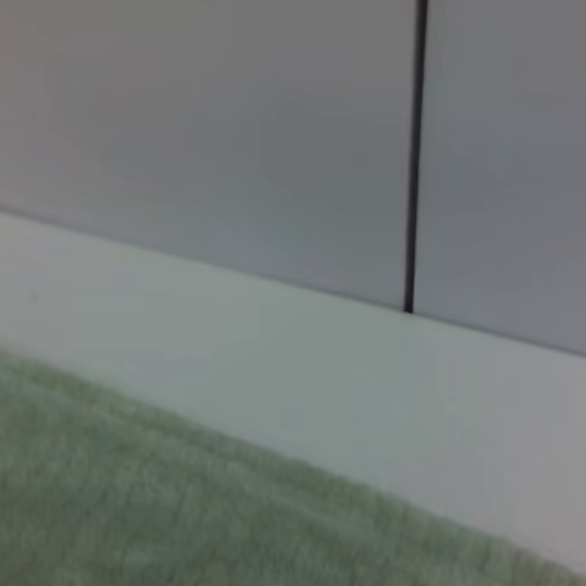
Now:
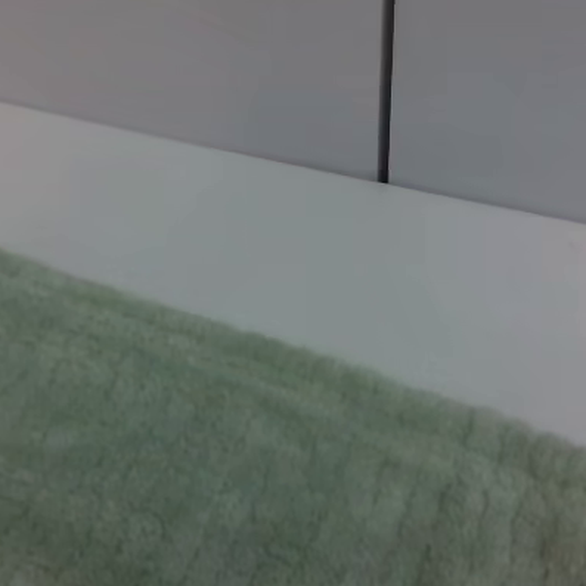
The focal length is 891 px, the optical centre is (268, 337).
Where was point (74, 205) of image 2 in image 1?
[140, 335]
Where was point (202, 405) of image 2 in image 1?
[257, 528]
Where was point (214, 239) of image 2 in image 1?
[263, 370]
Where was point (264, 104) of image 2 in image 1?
[306, 249]
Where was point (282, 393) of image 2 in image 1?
[325, 519]
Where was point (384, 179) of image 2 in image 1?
[409, 308]
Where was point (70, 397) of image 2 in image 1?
[144, 519]
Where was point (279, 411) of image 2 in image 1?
[323, 535]
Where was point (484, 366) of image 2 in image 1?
[498, 497]
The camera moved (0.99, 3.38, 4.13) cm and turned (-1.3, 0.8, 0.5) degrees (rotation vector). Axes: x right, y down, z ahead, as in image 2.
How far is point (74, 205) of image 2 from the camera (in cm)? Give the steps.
Match in image 1: (140, 335)
Lens distortion: small
Corrected for the turn = (140, 335) rotated by (1.3, -0.8, -0.5) degrees = (127, 316)
Parallax in y = 316 - 205 = 111 px
Pixels from centre = 316 - 337 = -21 px
Depth = (focal length * move down - pixels from centre * move ahead) / parallax = (891 * 3.38 - (-21) * 4.13) / 111 = (3011.58 - (-86.73)) / 111 = 3098.31 / 111 = 27.9 cm
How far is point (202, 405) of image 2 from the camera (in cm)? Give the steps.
Match in image 1: (257, 528)
Lens distortion: small
Corrected for the turn = (257, 528) rotated by (1.3, -0.8, -0.5) degrees = (246, 507)
Parallax in y = 507 - 405 = 102 px
Pixels from centre = 507 - 337 = 170 px
Depth = (focal length * move down - pixels from centre * move ahead) / parallax = (891 * 3.38 - 170 * 4.13) / 102 = (3011.58 - 702.1) / 102 = 2309.48 / 102 = 22.6 cm
